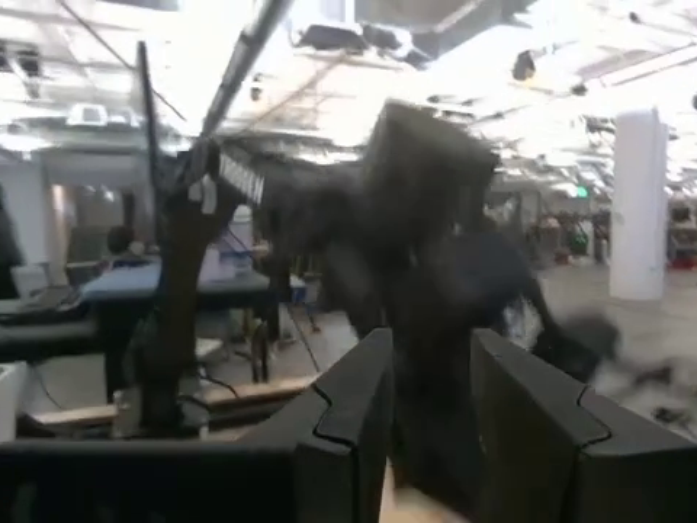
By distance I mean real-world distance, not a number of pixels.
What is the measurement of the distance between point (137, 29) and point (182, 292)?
4.03m

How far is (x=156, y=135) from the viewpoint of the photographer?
41.77 inches

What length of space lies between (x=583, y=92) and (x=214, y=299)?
498.7cm

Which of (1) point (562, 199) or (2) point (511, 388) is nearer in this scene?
(2) point (511, 388)

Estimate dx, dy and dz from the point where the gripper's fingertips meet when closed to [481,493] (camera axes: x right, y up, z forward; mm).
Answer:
(35, -77, 83)

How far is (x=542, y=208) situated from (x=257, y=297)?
4.59 m

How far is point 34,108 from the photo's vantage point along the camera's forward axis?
464.7 cm

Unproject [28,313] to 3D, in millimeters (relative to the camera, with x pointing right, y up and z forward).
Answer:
(-738, -119, 1148)

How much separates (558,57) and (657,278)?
2.42m

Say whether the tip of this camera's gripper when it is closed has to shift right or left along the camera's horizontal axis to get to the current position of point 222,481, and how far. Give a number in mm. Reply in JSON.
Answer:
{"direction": "left", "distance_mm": 29}

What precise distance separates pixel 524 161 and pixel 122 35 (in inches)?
157.38

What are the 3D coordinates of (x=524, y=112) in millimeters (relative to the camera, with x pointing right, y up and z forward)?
(1939, 1636, 5037)

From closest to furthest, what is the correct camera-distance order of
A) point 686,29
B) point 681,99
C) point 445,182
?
point 445,182
point 686,29
point 681,99

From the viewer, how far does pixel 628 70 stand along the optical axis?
174.99 inches

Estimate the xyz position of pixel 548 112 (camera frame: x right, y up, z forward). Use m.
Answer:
(2.177, 1.623, 4.974)

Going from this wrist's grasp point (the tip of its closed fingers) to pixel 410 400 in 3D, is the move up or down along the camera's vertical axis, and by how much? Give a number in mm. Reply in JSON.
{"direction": "down", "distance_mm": 43}

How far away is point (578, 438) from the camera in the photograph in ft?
0.19

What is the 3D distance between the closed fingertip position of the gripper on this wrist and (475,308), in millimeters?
108

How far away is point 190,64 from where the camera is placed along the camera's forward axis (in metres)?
4.07

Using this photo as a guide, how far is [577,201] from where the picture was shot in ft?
16.47

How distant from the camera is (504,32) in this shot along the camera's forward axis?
408.3cm

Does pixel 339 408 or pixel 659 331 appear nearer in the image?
pixel 339 408

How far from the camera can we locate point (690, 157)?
4544 mm

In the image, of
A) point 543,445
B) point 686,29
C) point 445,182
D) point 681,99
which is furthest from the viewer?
point 681,99

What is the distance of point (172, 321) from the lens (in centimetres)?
64.3

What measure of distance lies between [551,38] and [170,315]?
455.3 cm

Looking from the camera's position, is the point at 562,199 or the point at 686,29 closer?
the point at 686,29
